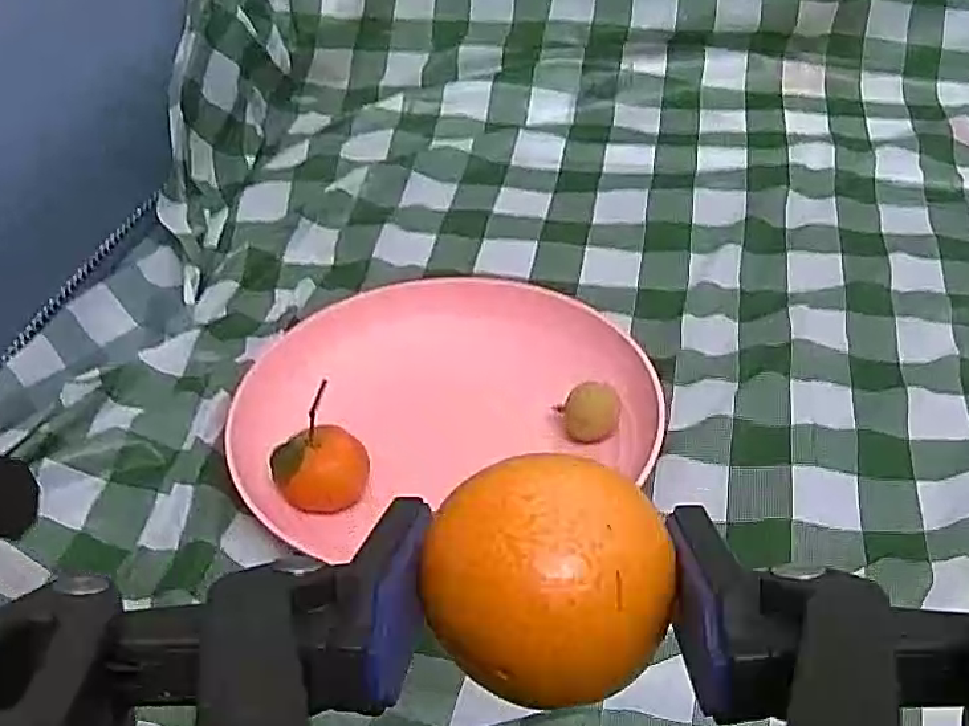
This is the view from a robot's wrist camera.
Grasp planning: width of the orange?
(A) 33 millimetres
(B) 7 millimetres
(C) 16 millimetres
(A)

